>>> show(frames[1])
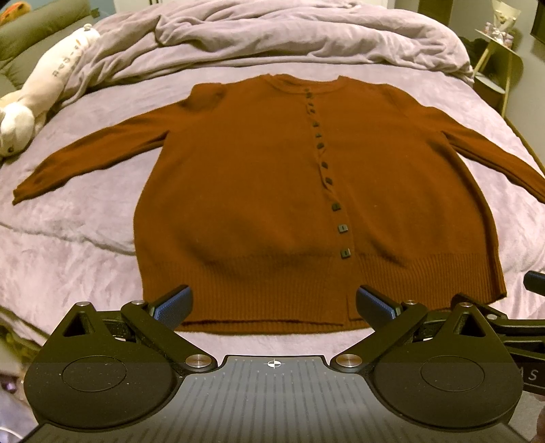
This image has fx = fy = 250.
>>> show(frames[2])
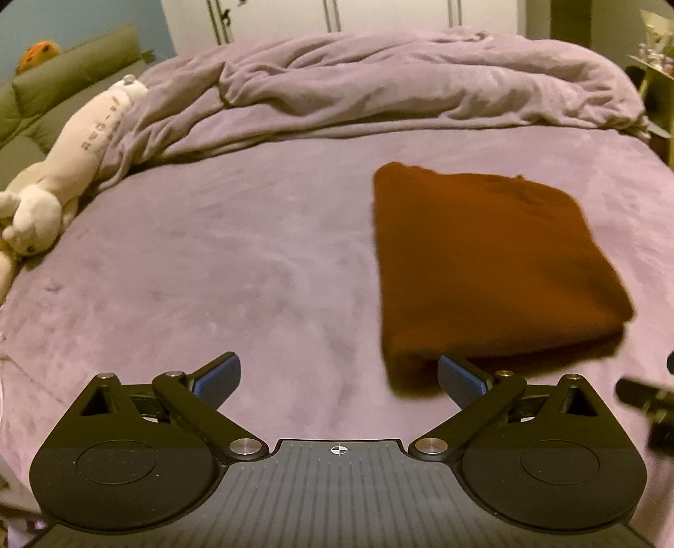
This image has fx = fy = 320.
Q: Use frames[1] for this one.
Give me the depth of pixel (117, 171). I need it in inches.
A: Approximately 14.1 inches.
